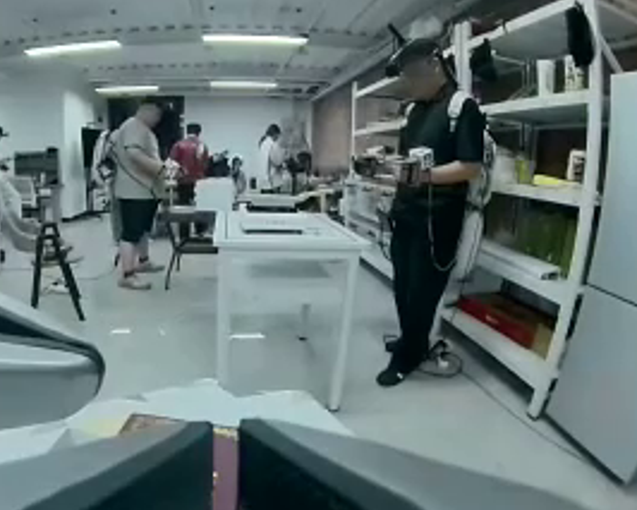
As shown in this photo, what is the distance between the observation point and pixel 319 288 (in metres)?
1.47

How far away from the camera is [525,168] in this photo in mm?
1896

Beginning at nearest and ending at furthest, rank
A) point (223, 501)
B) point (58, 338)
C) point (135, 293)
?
point (58, 338) → point (223, 501) → point (135, 293)

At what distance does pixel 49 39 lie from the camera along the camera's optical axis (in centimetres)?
344.6

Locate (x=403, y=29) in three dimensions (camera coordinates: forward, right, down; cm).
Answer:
(398.2, 111.8, -264.8)

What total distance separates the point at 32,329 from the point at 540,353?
2192 millimetres

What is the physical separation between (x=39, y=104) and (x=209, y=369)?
16.019 feet

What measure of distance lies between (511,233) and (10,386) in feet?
8.05

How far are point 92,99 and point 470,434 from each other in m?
5.79

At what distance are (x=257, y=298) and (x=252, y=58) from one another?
4.19 meters

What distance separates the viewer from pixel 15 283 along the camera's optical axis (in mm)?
2413

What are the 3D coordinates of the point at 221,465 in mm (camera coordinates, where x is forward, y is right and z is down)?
(331, -90, 218)

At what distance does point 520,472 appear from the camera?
1287 mm

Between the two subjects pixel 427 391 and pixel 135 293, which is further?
pixel 135 293

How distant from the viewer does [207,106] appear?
4.61m

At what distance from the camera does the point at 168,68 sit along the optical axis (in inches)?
168.67

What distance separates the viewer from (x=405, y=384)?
6.107 ft

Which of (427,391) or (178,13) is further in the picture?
(178,13)

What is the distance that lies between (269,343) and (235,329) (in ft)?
0.88

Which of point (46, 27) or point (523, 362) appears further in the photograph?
point (46, 27)

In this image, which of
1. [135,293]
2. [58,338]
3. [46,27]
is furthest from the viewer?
[46,27]

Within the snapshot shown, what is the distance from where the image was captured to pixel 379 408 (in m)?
1.66

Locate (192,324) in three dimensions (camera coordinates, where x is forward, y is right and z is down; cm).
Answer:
(226.5, -81.8, 47.0)
